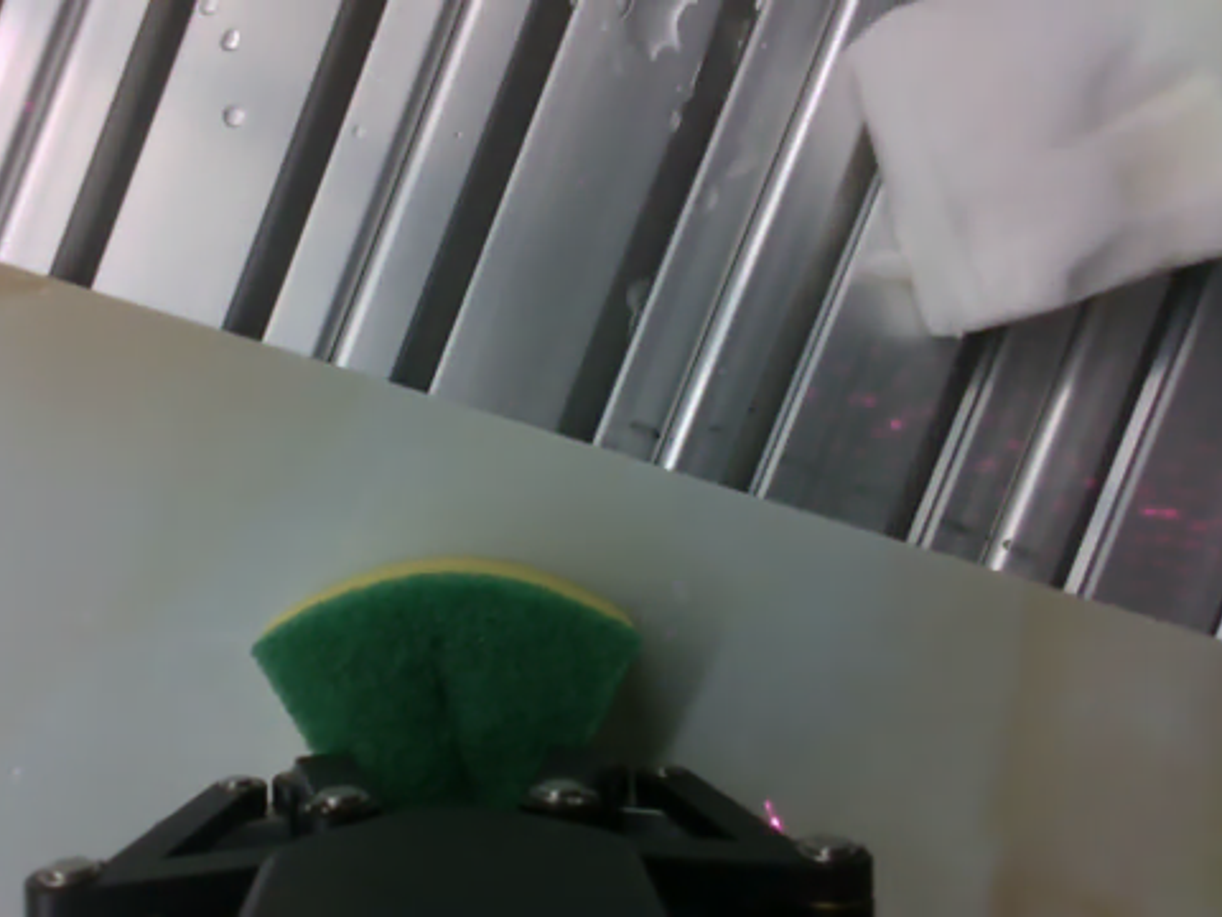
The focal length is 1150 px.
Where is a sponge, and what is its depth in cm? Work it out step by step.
Pixel: (444, 666)
Opposite edges: (273, 683), (617, 683)
Size in the image = 617 − 273 = 344 px
Physical size ≈ 5.4 cm
Distance from the camera = focal length × physical size / size in the image = 1150 × 5.4 / 344 = 18.1 cm
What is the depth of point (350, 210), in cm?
26.1
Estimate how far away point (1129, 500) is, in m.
0.268
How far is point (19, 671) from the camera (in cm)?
26.2
